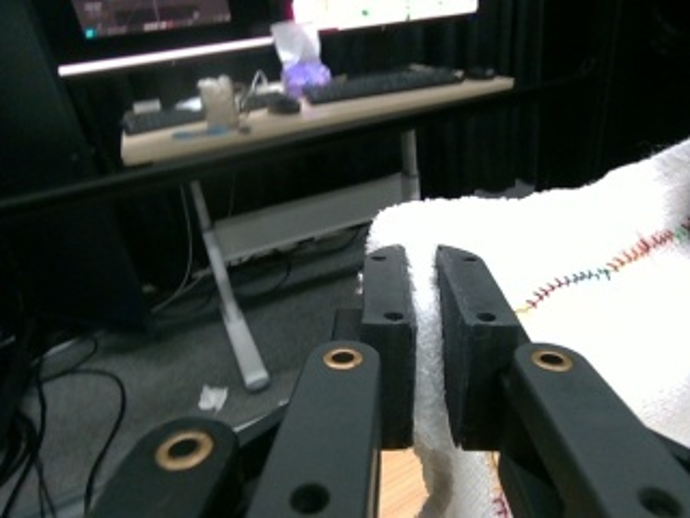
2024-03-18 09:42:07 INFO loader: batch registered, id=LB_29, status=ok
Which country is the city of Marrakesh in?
Morocco
What depth would a depth sensor at the camera report for the spot at (x=63, y=316)? Tell me briefly.
Roughly 1670 mm from the viewpoint.
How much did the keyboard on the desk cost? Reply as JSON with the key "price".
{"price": "can't tell from the photo"}
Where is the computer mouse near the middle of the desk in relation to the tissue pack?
The mouse is on the desk next to the purple and white tissue pack.
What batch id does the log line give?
LB_29
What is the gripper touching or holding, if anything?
The gripper appears to have a white cloth with colourful stitching at its jaws.
